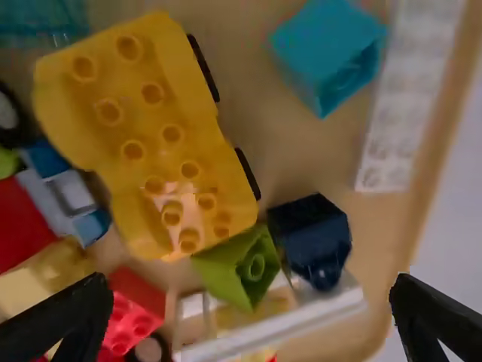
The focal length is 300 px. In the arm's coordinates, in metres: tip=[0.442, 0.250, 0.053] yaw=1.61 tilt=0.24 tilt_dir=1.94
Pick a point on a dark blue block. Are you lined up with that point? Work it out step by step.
Dark blue block: pixel (310, 235)
Spot straight below the gripper: (226, 224)
Error right in the image ~ 0.039 m
Error up in the image ~ -0.008 m
Image right, in the arm's axes = (cos(yaw), sin(yaw)) = (cos(1.61), sin(1.61)) = (-0.039, 0.999)
Image up, in the arm's axes = (-sin(yaw), cos(yaw)) = (-0.999, -0.039)
Move = error right * image right + error up * image up = 0.039 * (-0.039, 0.999) + (-0.008) * (-0.999, -0.039) = (0.006, 0.039) m
Target = tip + move = (0.442, 0.250) + (0.006, 0.039) = (0.448, 0.289) m
Length of the move = sqrt(0.006**2 + 0.039**2) = 0.039 m
Lined up (within 0.02 m)? 0.039 >= 0.02, so no
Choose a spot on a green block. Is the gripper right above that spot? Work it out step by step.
Green block: pixel (242, 268)
Spot straight below the gripper: (226, 224)
Error right in the image ~ 0.007 m
Error up in the image ~ -0.026 m
Image right, in the arm's axes = (cos(yaw), sin(yaw)) = (cos(1.61), sin(1.61)) = (-0.039, 0.999)
Image up, in the arm's axes = (-sin(yaw), cos(yaw)) = (-0.999, -0.039)
Move = error right * image right + error up * image up = 0.007 * (-0.039, 0.999) + (-0.026) * (-0.999, -0.039) = (0.026, 0.008) m
Target = tip + move = (0.442, 0.250) + (0.026, 0.008) = (0.468, 0.258) m
Length of the move = sqrt(0.026**2 + 0.008**2) = 0.027 m
Lined up (within 0.02 m)? 0.027 >= 0.02, so no
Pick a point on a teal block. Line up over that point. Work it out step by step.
Teal block: pixel (330, 53)
Spot straight below the gripper: (226, 224)
Error right in the image ~ 0.046 m
Error up in the image ~ 0.072 m
Image right, in the arm's axes = (cos(yaw), sin(yaw)) = (cos(1.61), sin(1.61)) = (-0.039, 0.999)
Image up, in the arm's axes = (-sin(yaw), cos(yaw)) = (-0.999, -0.039)
Move = error right * image right + error up * image up = 0.046 * (-0.039, 0.999) + 0.072 * (-0.999, -0.039) = (-0.074, 0.043) m
Target = tip + move = (0.442, 0.250) + (-0.074, 0.043) = (0.368, 0.293) m
Length of the move = sqrt((-0.074)**2 + 0.043**2) = 0.086 m
Lined up before the move (within 0.02 m)? 0.086 >= 0.02, so no
